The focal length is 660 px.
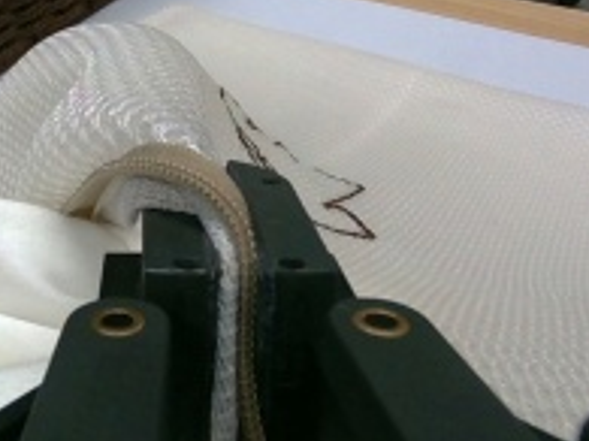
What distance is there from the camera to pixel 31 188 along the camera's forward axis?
0.135m

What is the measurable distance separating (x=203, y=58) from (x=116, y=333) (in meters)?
0.299

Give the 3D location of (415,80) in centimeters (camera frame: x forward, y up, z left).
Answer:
(34.1, 7.0, -5.8)

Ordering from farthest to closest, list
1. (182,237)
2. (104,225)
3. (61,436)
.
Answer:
1. (104,225)
2. (182,237)
3. (61,436)

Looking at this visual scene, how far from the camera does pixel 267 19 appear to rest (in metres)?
0.385

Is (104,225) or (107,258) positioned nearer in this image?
(107,258)

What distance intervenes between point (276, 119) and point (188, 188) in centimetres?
21.9

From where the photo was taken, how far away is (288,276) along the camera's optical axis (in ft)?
0.259

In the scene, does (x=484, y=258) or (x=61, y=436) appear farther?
(x=484, y=258)

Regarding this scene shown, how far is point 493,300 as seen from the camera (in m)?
0.239

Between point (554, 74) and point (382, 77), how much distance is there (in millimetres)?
84

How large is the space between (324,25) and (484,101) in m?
0.103

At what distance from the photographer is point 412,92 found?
0.332 meters

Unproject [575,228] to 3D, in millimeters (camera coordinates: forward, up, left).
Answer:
(269, -2, -101)

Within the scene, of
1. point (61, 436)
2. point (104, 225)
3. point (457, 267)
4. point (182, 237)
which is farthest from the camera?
point (457, 267)

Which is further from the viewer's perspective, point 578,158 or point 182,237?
point 578,158

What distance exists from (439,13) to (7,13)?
0.849ft

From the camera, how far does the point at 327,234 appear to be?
0.840 feet

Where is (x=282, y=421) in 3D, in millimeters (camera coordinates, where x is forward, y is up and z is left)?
(83, -24, 2)

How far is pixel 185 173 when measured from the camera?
0.095m

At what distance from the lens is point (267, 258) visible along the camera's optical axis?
0.082m

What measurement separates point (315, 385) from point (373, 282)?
6.29 inches

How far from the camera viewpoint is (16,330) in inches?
4.88
